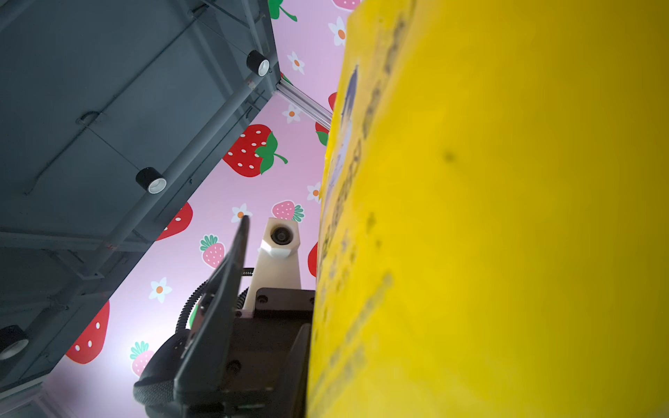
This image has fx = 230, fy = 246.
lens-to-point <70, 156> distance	189 cm
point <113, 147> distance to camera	212 cm
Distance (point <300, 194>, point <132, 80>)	231 cm
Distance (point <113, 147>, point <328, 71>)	249 cm
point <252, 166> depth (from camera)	73 cm
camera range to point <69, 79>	171 cm
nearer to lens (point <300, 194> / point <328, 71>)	Point <328, 71>
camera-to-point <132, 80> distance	203 cm
